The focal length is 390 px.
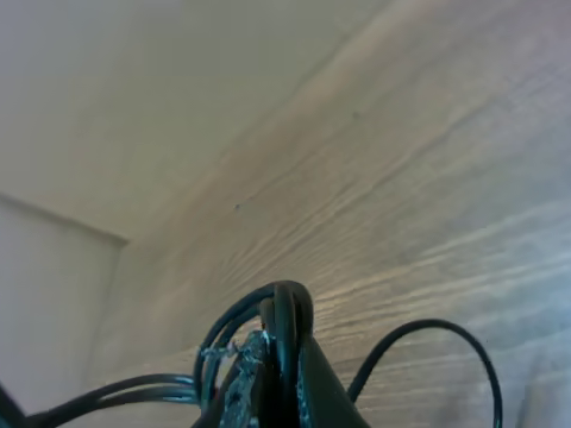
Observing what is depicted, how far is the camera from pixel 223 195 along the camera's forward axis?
0.719m

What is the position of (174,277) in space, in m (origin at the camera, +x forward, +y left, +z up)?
(0.754, 0.215, -0.123)

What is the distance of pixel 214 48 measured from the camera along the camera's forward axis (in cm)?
59.5

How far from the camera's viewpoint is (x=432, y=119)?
0.395 metres

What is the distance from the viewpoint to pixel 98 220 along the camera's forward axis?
1011 mm

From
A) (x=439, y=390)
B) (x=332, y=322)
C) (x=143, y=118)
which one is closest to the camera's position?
(x=439, y=390)

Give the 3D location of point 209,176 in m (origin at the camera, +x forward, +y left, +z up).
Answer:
(0.808, 0.157, 0.078)

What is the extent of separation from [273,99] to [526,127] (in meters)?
0.441

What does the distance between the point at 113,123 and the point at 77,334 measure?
0.557 metres

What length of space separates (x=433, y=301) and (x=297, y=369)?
276mm

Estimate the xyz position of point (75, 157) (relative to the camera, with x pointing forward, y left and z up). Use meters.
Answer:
(0.812, 0.439, 0.118)

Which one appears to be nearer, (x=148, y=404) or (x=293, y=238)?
(x=293, y=238)

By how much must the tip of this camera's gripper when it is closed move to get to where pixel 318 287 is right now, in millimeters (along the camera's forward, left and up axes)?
(337, -35, -47)

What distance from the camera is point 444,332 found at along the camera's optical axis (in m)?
0.302

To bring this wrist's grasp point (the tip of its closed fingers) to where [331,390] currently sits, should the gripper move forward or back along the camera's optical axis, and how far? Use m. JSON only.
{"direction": "back", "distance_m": 0.029}

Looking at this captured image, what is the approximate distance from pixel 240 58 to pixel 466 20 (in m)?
0.335

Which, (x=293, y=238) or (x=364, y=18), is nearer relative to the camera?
(x=293, y=238)

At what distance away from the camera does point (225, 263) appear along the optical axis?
2.015 feet

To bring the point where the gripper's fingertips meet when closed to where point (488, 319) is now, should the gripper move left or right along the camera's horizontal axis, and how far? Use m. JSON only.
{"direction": "right", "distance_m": 0.148}

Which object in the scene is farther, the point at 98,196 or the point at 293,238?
the point at 98,196

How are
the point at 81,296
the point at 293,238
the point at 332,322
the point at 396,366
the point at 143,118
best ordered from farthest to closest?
the point at 81,296 > the point at 143,118 > the point at 293,238 > the point at 332,322 > the point at 396,366

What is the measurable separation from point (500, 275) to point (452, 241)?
5.0 centimetres

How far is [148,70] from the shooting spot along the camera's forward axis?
24.94 inches

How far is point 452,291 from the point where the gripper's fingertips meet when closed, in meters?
0.254

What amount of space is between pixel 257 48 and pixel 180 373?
51.6 cm

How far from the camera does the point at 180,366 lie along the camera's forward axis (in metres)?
0.606

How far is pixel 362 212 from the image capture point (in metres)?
0.423
